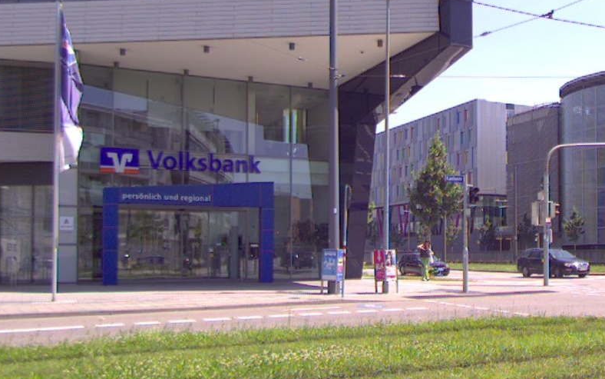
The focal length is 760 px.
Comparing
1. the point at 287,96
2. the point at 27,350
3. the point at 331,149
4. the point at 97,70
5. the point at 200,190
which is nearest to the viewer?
the point at 27,350

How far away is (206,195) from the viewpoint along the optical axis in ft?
99.7

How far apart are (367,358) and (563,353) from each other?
8.22ft

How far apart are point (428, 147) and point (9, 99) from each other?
17.9 metres

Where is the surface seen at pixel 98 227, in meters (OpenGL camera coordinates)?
(-7.26, -1.39, -29.13)

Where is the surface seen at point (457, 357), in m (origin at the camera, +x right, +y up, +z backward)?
(1.89, -1.95, -8.96)

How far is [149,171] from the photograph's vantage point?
1432 inches

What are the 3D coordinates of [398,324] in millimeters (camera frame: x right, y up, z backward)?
(1673, -2242, -12982)

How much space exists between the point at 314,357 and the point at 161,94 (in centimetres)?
2544

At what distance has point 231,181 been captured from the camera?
30751 mm

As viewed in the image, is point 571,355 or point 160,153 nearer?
point 571,355

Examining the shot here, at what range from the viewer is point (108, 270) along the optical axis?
95.4ft

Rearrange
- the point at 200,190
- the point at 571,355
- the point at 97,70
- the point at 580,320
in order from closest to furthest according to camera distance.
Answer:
the point at 571,355 < the point at 580,320 < the point at 200,190 < the point at 97,70

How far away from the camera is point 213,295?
761 inches

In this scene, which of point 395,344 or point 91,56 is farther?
point 91,56

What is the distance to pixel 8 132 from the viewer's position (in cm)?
3109

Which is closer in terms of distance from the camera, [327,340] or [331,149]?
[327,340]

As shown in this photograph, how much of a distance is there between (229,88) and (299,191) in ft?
24.5

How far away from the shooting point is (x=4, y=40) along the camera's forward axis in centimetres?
2908

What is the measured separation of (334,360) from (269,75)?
2561cm

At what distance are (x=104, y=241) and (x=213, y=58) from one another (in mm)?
7866

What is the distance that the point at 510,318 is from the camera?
13.6 meters

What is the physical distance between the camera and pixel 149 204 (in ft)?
105
